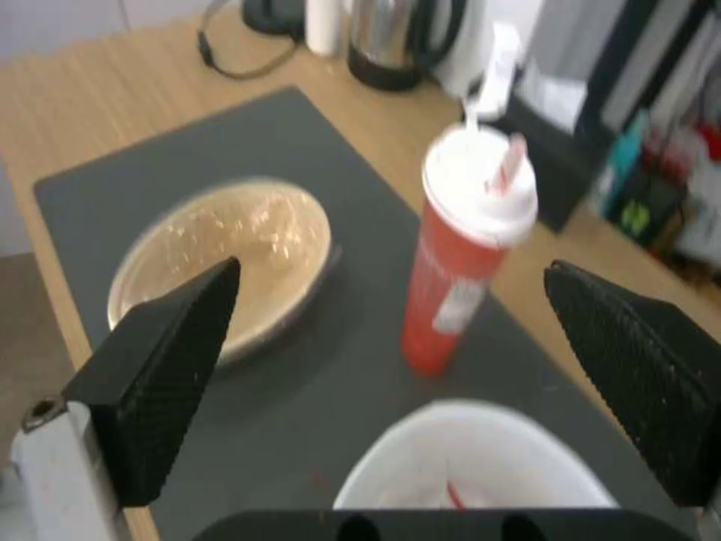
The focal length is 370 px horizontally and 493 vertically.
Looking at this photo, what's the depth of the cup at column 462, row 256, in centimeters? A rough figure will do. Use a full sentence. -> The cup at column 462, row 256 has a depth from the camera of 27 cm.
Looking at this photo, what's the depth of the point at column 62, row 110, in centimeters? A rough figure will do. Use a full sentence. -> The point at column 62, row 110 has a depth from the camera of 53 cm.
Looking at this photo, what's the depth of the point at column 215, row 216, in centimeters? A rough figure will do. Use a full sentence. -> The point at column 215, row 216 has a depth from the camera of 39 cm.
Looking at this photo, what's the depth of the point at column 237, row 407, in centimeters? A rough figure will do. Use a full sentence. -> The point at column 237, row 407 has a depth from the camera of 35 cm.
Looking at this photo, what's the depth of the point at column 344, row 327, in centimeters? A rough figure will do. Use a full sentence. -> The point at column 344, row 327 has a depth from the camera of 41 cm.
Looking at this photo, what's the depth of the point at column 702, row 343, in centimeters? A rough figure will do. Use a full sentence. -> The point at column 702, row 343 has a depth from the camera of 8 cm.
